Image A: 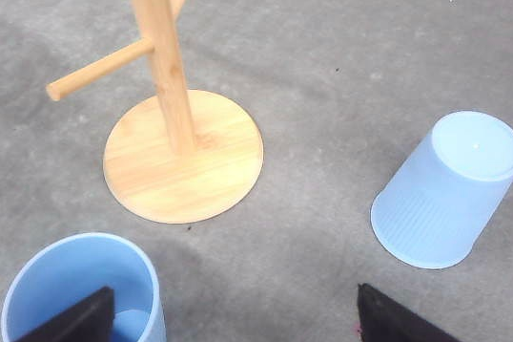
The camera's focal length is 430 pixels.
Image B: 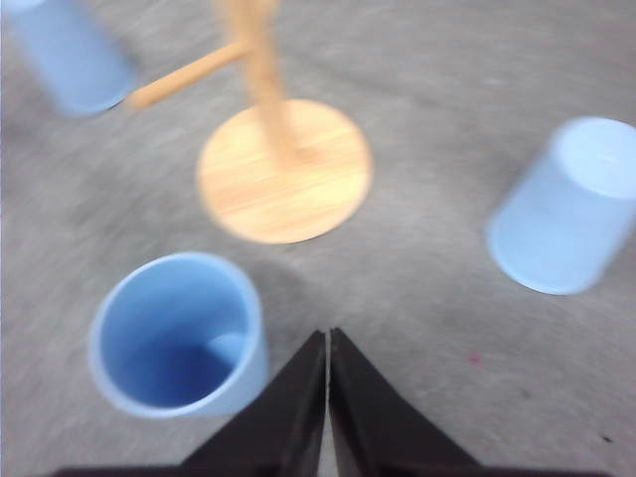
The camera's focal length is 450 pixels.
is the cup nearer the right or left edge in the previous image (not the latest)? right
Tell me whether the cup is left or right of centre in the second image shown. left
